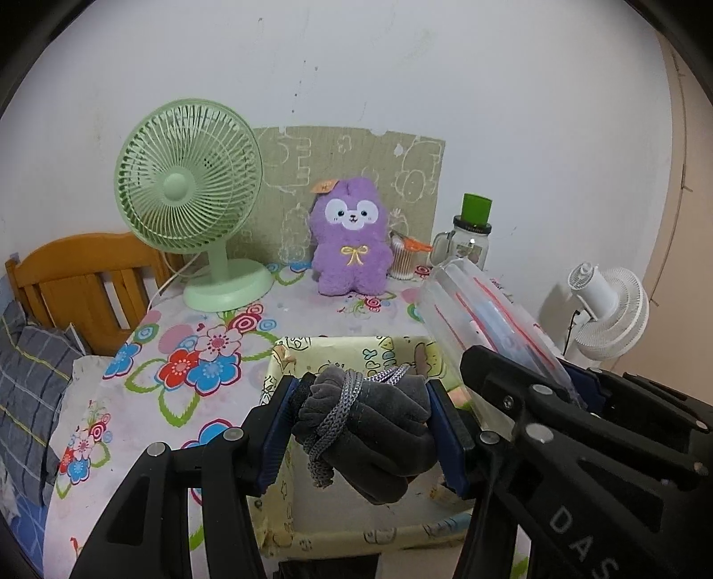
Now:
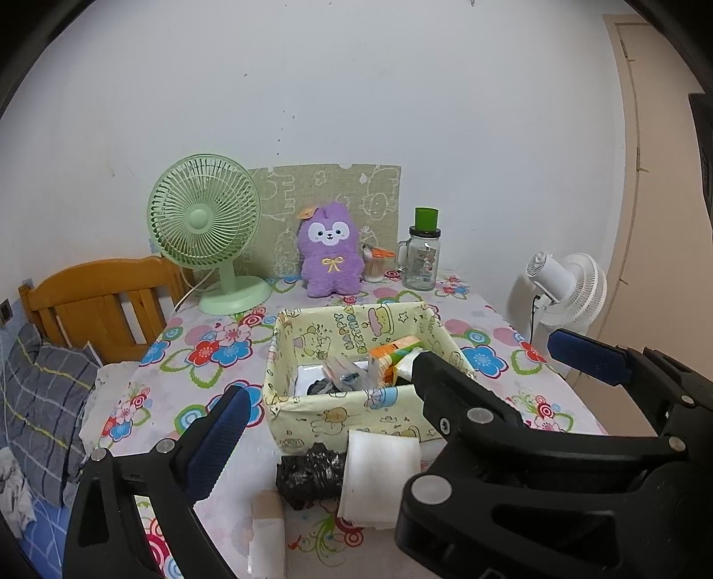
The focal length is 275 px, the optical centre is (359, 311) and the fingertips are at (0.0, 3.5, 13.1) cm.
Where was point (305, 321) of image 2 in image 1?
[316, 357]
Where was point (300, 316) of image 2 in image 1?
[309, 349]
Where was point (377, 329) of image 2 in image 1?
[424, 371]
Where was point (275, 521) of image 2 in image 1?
out of view
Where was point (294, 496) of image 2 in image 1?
out of view
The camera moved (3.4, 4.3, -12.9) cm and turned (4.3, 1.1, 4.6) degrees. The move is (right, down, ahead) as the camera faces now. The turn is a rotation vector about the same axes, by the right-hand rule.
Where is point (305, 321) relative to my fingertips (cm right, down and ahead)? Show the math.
Same point in image 1: (316, 357)
Lens distortion: small
Corrected for the turn = (316, 357) rotated by (-4.3, -1.1, -4.6) degrees = (315, 382)
Shift in y = 382 - 321 = 61 px
Pixels from centre = 382 - 311 = 71 px
Depth = (focal length * move down - pixels from centre * move ahead) / shift = (275 * 4.3 - 71 * (-12.9)) / 61 = (1182.5 - (-915.9)) / 61 = 2098.4 / 61 = 34.4 cm
Right of the camera ≈ -6.9 cm
Down from the camera ≈ 1.3 cm
Offset = (right, down, depth) - fingertips = (-6.9, 1.3, 34.4) - (0.0, 3.5, 13.1) = (-6.9, -2.2, 21.3) cm
Is that point where the fingertips would close? no
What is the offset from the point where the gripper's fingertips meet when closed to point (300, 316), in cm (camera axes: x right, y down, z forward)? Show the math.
Same point in image 1: (309, 349)
Lens distortion: small
Corrected for the turn = (309, 349) rotated by (-4.3, -1.1, -4.6) degrees = (307, 375)
Shift in y = 375 - 316 = 59 px
Pixels from centre = 375 - 311 = 64 px
Depth = (focal length * move down - pixels from centre * move ahead) / shift = (275 * 4.3 - 64 * (-12.9)) / 59 = (1182.5 - (-825.6)) / 59 = 2008.1 / 59 = 34.0 cm
Right of the camera = (x - centre x) * depth / focal length = (300 - 359) * 34.0 / 275 = -7.3 cm
Down from the camera = (y - centre y) * depth / focal length = (316 - 311) * 34.0 / 275 = 0.6 cm
Offset = (right, down, depth) - fingertips = (-7.3, 0.6, 34.0) - (0.0, 3.5, 13.1) = (-7.3, -2.9, 20.9) cm
Is that point where the fingertips would close? no
